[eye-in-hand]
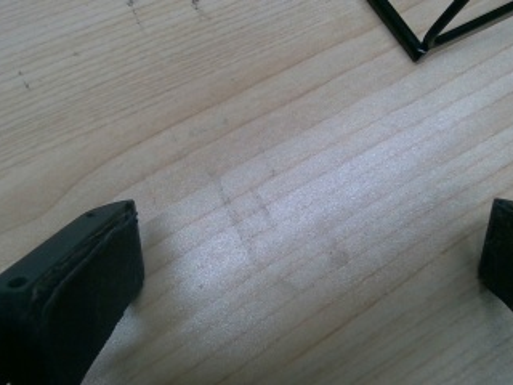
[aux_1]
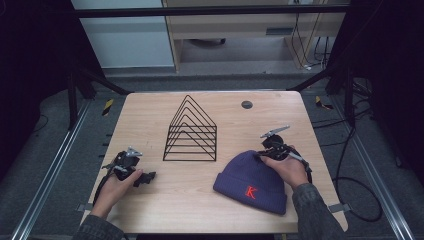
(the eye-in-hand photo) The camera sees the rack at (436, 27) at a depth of 0.106 metres.
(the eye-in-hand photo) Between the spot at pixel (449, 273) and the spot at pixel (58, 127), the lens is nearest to the spot at pixel (449, 273).
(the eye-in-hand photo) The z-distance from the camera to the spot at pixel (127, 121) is 0.116 metres.
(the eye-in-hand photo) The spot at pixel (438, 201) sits 0.102 metres from the camera.
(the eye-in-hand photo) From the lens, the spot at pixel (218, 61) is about 0.121 metres away.
